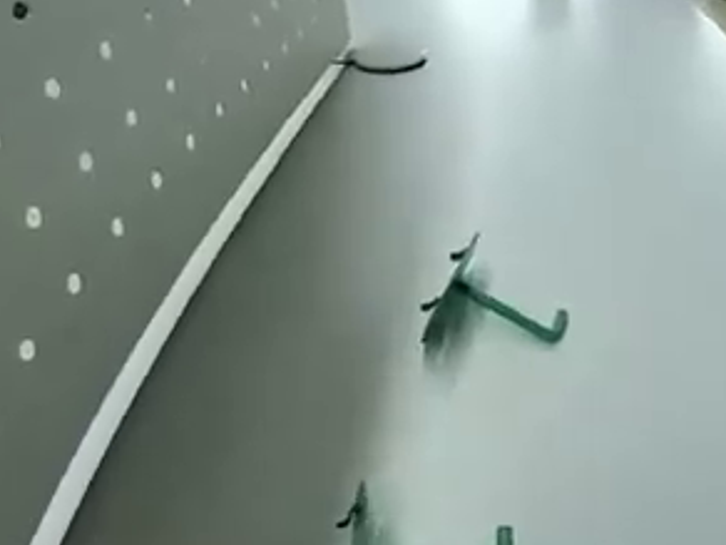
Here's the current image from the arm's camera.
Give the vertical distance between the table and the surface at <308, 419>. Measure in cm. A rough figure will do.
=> 0cm
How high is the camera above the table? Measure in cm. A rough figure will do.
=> 14cm
